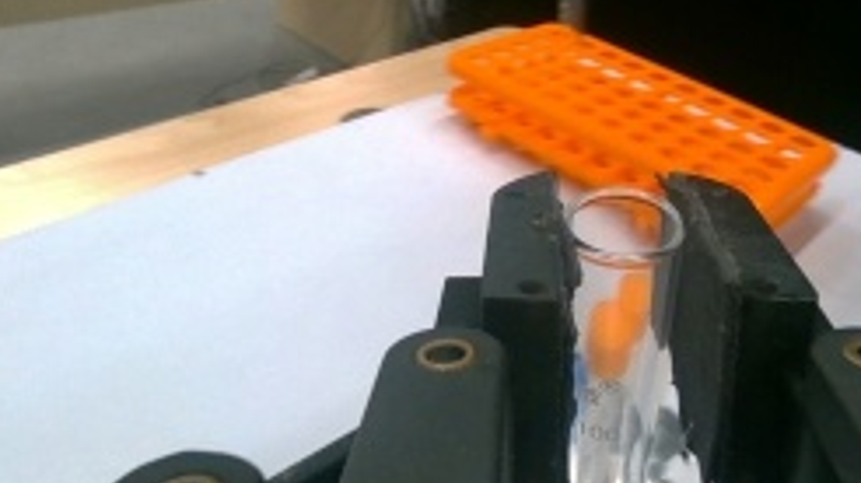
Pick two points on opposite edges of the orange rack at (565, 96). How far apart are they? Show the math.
Physical size ≈ 24.9 cm
Opposite edges: (453, 52), (800, 202)
Size in the image = sqrt((800 - 453)^2 + (202 - 52)^2) = 378 px
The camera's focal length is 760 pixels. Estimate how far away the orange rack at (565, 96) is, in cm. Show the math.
Depth = focal length * physical size / size in the image = 760 * 24.9 / 378 = 50.1 cm
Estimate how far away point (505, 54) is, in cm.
54.1
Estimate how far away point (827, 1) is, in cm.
109.9
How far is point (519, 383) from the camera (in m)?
0.084
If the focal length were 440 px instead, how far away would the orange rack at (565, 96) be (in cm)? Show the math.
Depth = focal length * physical size / size in the image = 440 * 24.9 / 378 = 29.0 cm
